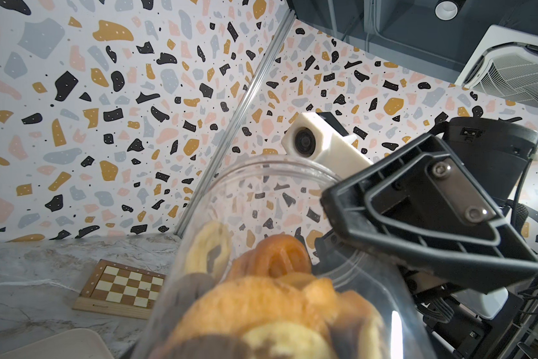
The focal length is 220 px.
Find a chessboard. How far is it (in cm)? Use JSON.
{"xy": [122, 289], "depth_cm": 48.0}
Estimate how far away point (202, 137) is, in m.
0.780
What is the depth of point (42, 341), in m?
0.345
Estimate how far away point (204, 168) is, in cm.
86.1
